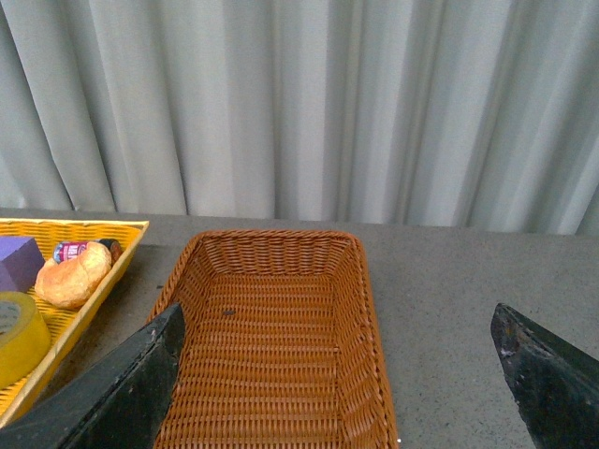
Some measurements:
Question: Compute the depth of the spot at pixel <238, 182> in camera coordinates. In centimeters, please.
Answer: 67.0 cm.

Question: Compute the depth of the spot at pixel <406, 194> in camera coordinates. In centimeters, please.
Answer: 71.1 cm.

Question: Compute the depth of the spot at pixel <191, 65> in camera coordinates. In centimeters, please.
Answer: 58.1 cm.

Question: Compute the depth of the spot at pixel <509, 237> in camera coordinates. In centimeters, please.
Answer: 66.7 cm.

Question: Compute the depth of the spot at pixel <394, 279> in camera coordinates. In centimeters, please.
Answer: 55.4 cm.

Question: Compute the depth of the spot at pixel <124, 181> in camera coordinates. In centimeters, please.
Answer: 69.3 cm.

